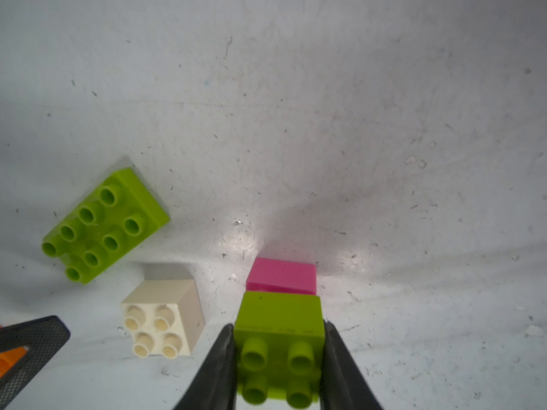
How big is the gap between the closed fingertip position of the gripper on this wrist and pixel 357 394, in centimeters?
4.0

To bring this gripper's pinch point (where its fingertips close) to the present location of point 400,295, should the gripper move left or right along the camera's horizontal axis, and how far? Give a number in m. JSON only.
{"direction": "right", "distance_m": 0.060}

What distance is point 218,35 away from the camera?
0.092 metres

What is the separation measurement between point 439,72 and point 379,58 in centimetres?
2.3

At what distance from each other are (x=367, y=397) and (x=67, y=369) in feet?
0.683

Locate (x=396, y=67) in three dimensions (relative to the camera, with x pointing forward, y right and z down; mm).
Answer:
(86, 47, -49)

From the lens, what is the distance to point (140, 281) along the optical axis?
5.33 inches

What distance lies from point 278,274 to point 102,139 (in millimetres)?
103

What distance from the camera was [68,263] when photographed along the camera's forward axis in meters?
0.124

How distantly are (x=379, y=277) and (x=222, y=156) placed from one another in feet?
0.308

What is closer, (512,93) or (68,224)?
(512,93)

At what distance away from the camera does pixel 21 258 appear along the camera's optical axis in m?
0.142

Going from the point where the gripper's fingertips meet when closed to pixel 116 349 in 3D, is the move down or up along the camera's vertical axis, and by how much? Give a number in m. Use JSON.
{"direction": "down", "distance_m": 0.037}

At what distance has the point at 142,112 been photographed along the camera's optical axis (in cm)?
10.6

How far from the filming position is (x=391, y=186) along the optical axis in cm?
9.9

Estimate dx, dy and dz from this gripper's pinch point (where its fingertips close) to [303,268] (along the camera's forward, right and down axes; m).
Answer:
(0.016, 0.010, -0.022)

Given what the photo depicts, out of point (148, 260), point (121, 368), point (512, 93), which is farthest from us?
point (121, 368)

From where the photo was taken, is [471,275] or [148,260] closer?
[471,275]

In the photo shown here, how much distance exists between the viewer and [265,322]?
0.258 ft

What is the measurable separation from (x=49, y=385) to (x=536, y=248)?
309 millimetres

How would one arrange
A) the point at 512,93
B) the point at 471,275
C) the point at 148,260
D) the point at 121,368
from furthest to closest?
1. the point at 121,368
2. the point at 148,260
3. the point at 471,275
4. the point at 512,93

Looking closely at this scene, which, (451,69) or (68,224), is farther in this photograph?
(68,224)

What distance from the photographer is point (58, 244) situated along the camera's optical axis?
12.0 centimetres

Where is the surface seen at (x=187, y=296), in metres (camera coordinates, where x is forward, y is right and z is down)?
(0.122, -0.045, 0.044)

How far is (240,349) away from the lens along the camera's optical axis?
0.257ft

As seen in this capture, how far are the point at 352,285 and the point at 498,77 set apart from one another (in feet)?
0.324

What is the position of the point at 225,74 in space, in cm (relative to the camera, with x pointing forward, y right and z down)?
(9.6, -2.0, -5.0)
